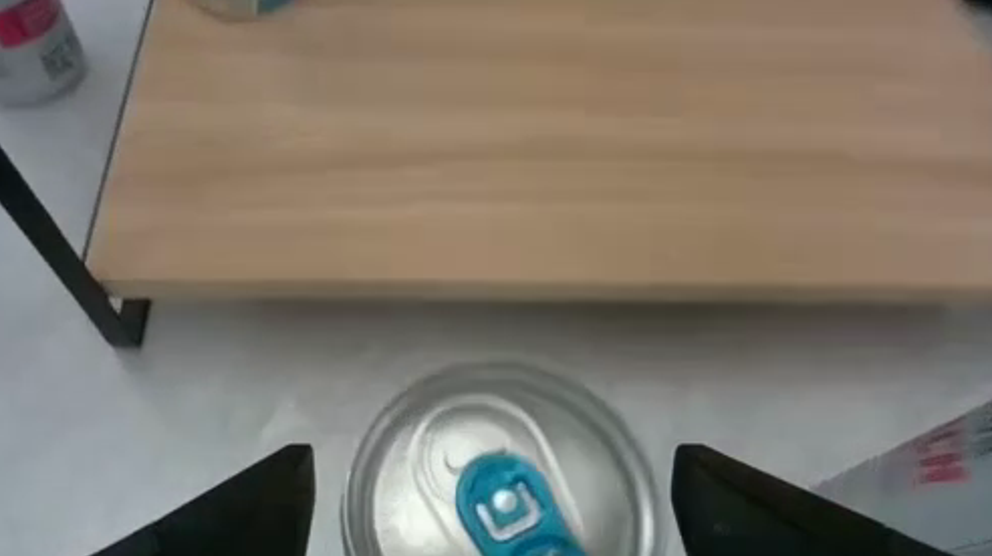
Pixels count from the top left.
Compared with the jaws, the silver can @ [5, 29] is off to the left.
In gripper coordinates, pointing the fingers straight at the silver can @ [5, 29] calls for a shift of 20 cm to the left and 9 cm up.
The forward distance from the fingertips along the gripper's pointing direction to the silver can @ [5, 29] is 22 cm.
